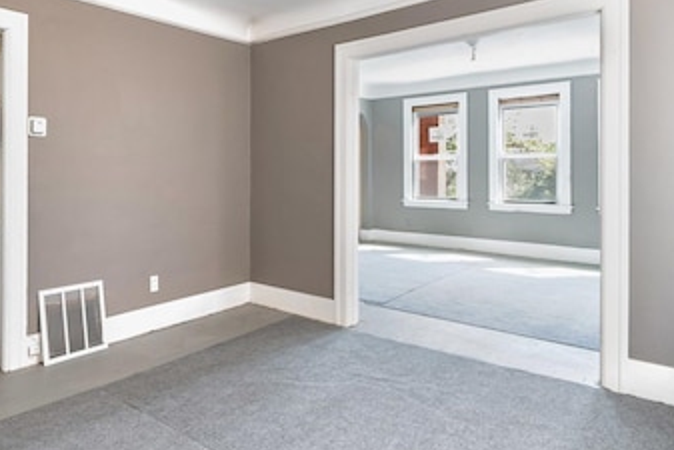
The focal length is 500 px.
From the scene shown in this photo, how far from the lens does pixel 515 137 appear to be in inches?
304

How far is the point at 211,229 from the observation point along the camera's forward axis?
409cm

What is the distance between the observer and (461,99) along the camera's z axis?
787 centimetres

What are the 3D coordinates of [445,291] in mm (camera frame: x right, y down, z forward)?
(964, 623, 5419)

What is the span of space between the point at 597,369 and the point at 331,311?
1.68 m

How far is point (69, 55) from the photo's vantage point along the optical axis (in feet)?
9.40

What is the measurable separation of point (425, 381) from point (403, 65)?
4725mm

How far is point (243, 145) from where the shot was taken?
14.3 feet

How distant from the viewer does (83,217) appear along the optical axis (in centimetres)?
307

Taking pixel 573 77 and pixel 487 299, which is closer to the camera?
pixel 487 299

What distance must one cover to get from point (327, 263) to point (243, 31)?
84.1 inches

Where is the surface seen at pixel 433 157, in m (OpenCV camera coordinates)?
(1.37, -1.13, 8.41)

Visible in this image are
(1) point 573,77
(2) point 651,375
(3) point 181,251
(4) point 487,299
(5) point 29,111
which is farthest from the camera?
(1) point 573,77

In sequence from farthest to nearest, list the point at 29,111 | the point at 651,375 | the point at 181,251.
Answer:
the point at 181,251, the point at 651,375, the point at 29,111

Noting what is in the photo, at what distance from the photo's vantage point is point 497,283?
589cm

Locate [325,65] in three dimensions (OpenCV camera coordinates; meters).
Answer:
(-0.14, -1.29, 3.96)

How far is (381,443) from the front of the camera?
240 cm

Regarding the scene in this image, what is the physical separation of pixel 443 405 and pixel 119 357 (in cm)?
194

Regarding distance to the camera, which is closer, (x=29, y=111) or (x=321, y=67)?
(x=29, y=111)

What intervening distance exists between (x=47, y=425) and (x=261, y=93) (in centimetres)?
310

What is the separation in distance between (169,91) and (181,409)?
2321 millimetres

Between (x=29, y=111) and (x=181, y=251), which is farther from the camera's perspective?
(x=181, y=251)

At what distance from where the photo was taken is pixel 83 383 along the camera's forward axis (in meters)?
2.66
